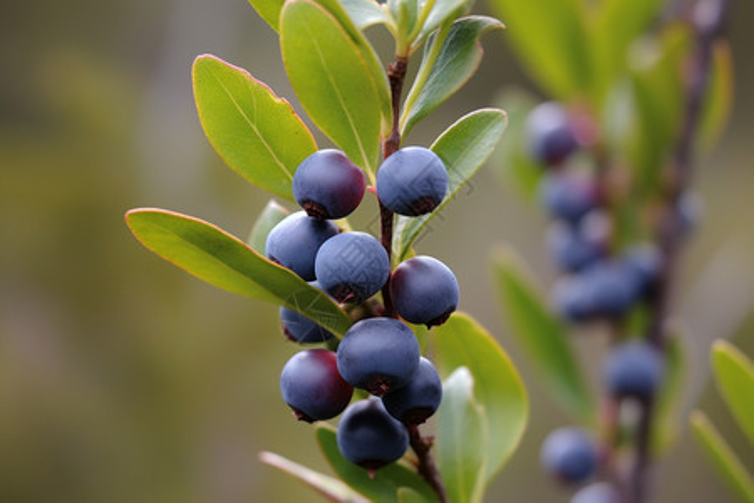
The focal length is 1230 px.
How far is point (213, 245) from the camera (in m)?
0.17
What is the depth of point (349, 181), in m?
0.17
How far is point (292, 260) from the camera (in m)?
0.17
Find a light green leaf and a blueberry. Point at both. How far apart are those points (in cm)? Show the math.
Light green leaf: at (230, 264), depth ≈ 16.8 cm
Blueberry: at (377, 354), depth ≈ 16.0 cm
Offset across the image ≈ 2.3 cm
Depth offset = 16.8 - 16.0 = 0.8 cm
Distance = √(offset across the image² + depth offset²) = √(2.3² + 0.8²) = 2.4 cm
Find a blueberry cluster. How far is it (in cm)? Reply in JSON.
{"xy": [354, 285], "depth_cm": 16.1}
